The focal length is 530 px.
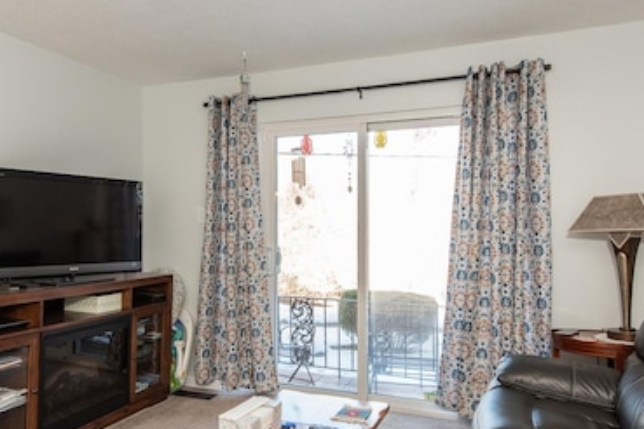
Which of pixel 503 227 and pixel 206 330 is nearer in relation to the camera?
pixel 503 227

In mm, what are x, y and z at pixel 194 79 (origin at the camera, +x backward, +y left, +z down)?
(-4287, 1039, -1074)

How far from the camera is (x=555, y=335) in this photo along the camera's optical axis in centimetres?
303

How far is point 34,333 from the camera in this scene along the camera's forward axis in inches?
103

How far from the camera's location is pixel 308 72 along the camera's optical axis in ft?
13.2

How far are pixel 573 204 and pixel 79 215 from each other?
121 inches

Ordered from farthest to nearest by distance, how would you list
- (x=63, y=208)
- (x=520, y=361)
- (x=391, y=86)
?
(x=391, y=86)
(x=63, y=208)
(x=520, y=361)

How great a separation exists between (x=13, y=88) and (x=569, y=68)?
3.42 metres

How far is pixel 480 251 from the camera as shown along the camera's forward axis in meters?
3.43

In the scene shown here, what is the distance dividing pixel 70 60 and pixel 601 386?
376 centimetres

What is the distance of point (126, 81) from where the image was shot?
4263 millimetres

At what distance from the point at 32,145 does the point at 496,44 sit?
3.05 meters

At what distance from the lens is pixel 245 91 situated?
401cm

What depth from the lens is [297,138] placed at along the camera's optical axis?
13.5 ft

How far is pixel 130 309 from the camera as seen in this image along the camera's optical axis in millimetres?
3389

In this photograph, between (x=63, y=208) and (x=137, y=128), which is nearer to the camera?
(x=63, y=208)

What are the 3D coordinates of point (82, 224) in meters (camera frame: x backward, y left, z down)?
(-3.29, 1.55, 0.06)

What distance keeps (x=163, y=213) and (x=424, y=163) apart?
2.13m

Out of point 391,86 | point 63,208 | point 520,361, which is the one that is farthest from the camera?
point 391,86

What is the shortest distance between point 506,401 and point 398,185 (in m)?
1.89

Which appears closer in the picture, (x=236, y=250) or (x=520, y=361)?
(x=520, y=361)

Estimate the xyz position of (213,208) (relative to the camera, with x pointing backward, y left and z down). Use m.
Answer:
(-4.03, 0.85, -0.04)

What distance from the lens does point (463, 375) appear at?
3381 mm
